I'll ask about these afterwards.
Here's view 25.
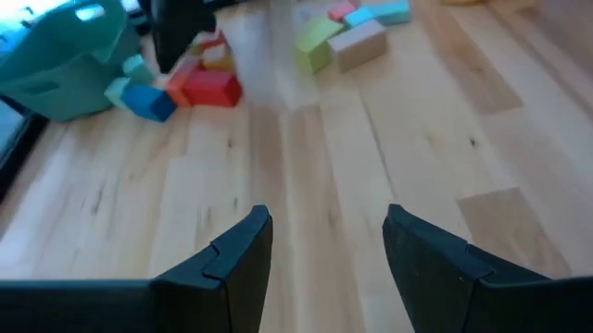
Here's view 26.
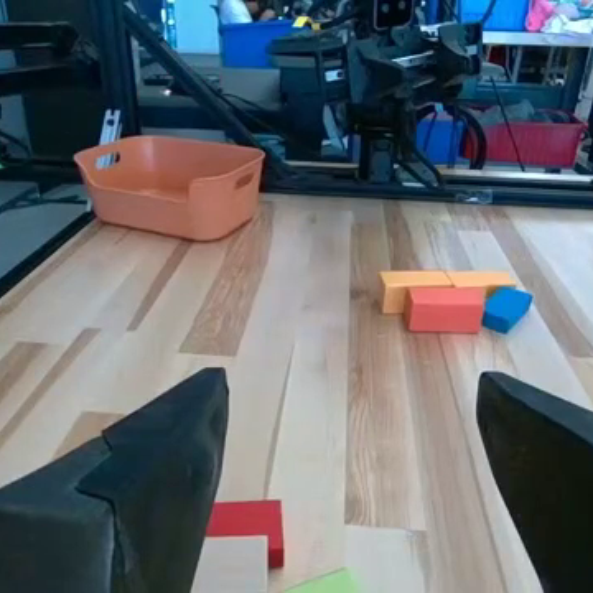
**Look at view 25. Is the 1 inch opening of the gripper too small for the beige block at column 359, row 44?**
Yes

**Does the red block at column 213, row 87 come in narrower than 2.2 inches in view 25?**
Yes

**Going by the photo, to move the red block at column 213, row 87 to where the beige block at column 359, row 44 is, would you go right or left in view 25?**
Right

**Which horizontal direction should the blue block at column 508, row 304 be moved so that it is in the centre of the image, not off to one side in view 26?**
Left

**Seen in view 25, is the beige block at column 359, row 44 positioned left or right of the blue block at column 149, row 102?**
Right

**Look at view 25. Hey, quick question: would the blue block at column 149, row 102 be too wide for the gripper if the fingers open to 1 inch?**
Yes

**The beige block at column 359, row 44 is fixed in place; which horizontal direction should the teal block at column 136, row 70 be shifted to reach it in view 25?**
Right

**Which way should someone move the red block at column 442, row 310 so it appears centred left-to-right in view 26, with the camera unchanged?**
Left

